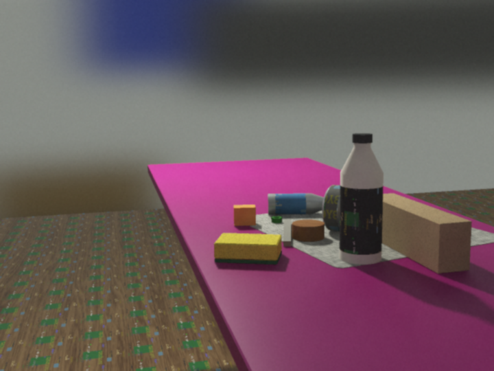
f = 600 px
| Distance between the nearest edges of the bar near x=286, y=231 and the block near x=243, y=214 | 5.5 cm |
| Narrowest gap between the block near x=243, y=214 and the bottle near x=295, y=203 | 5.6 cm |
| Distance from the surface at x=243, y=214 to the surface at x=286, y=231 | 11.8 cm |
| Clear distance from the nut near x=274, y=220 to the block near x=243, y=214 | 3.2 cm |
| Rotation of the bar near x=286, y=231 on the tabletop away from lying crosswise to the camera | 86 degrees |
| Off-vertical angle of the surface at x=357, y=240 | 0 degrees |
